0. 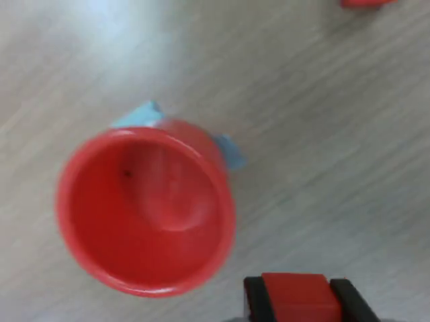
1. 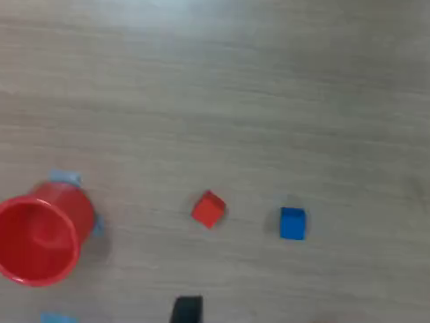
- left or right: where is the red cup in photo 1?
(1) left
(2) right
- 1
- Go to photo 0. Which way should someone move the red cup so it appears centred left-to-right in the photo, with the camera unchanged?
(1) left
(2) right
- 2
